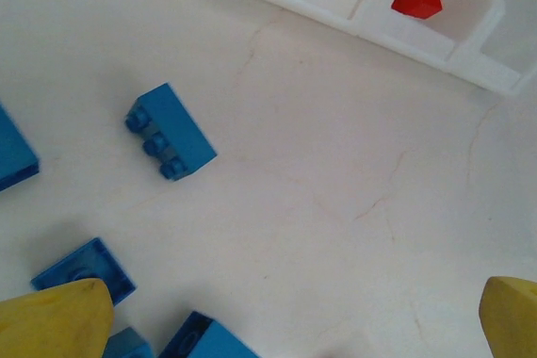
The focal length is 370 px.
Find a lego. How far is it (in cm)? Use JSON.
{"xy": [12, 162], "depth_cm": 15.3}
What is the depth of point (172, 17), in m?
0.239
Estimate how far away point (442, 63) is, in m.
0.345
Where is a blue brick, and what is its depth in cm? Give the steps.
Location: (157, 117)
Edges: (141, 96), (193, 172)
Apparent size = √((193 - 141)² + (172 - 96)²) = 92 px
Physical size ≈ 4.7 cm
Depth = focal length · physical size / apparent size = 370 · 4.7 / 92 = 18.9 cm
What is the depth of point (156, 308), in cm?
20.2
